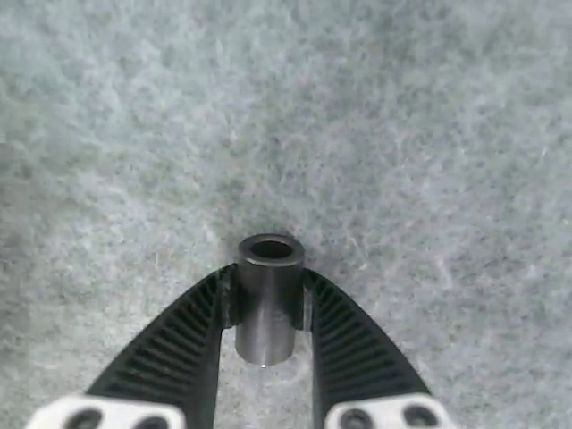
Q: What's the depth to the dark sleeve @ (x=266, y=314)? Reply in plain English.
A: Somewhere near 4.4 inches.
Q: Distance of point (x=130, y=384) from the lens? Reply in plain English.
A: The camera is 3.2 inches from point (x=130, y=384).
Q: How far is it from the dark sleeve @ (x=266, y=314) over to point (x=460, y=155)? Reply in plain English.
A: It comes to 2.7 inches.
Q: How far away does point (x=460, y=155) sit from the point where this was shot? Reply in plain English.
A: Point (x=460, y=155) sits about 4.4 inches away.
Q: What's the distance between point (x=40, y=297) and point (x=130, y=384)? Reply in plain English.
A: The distance is about 2.7 inches.
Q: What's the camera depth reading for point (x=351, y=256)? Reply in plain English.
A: Looks like 4.8 inches.
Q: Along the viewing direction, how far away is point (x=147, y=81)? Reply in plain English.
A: About 4.3 inches.
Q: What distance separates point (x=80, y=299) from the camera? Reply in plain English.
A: Roughly 5.1 inches from the viewpoint.
